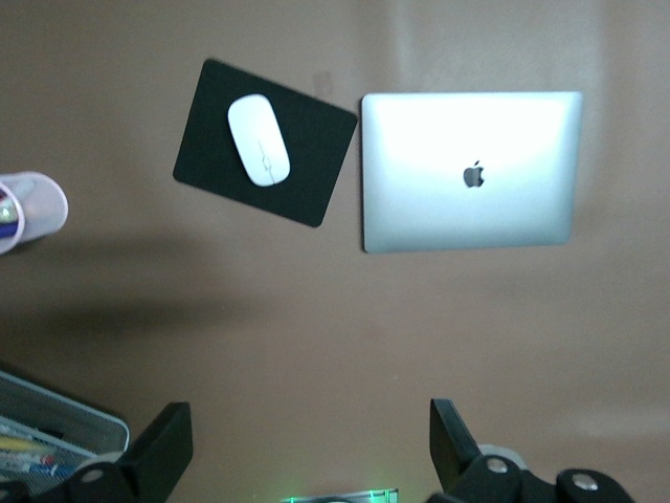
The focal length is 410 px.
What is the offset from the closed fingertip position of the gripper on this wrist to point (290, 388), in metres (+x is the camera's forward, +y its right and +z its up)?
(0.452, -0.062, -0.139)

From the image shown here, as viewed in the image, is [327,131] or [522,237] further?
[522,237]

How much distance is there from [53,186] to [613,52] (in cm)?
75.9

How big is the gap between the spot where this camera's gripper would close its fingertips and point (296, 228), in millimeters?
412

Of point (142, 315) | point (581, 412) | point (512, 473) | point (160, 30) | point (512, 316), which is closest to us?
point (512, 473)

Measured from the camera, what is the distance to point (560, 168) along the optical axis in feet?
1.86

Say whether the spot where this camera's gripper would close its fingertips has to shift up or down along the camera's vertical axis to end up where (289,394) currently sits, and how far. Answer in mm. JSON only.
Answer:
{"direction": "down", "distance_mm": 149}

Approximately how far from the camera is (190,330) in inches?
22.92

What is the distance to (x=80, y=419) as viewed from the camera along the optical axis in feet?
1.84

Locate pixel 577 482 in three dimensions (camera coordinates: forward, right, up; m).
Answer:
(0.095, 0.056, -0.053)

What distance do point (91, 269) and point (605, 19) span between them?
765 millimetres

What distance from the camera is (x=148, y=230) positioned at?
0.55 m

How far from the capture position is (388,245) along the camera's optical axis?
57.1 centimetres

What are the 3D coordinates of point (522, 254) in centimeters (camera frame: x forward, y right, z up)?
(59.6, 27.2, 0.3)

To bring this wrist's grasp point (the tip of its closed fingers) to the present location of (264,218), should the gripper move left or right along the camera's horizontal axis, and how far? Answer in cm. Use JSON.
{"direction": "left", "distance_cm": 9.1}

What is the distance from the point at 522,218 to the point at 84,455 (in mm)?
686

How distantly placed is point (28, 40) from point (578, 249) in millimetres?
779

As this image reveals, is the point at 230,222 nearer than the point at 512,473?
No

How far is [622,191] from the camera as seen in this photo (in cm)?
58.7

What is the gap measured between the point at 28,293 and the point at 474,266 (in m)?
0.63

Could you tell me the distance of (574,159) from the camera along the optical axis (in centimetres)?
56.5

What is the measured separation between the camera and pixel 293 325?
1.946ft

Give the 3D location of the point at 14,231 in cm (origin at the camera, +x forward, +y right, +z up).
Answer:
(44.6, -35.9, 2.8)

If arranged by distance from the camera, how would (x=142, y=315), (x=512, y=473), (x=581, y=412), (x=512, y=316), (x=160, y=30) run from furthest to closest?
1. (x=581, y=412)
2. (x=512, y=316)
3. (x=142, y=315)
4. (x=160, y=30)
5. (x=512, y=473)

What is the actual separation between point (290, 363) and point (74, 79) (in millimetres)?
468

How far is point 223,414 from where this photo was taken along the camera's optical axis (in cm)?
61.7

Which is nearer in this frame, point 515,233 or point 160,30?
point 160,30
